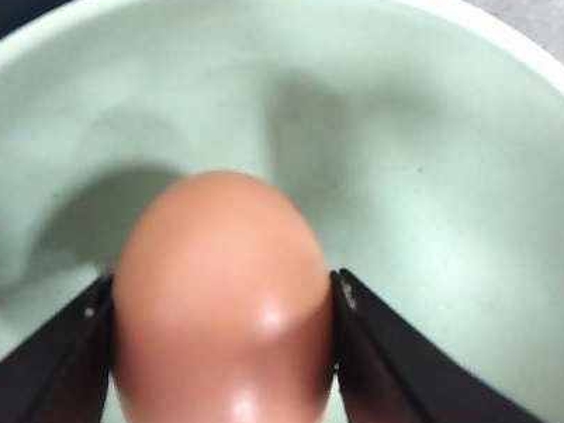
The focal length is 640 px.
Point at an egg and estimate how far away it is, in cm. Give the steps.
Pixel: (221, 277)
Edges: (116, 324), (331, 324)
Apparent size = 331 - 116 = 215 px
True size: about 3.9 cm
Depth = focal length * true size / apparent size = 640 * 3.9 / 215 = 11.6 cm
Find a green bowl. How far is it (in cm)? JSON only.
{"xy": [456, 169], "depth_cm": 12.7}
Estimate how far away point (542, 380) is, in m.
0.116
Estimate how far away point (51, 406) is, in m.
0.085
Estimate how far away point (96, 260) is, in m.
0.142
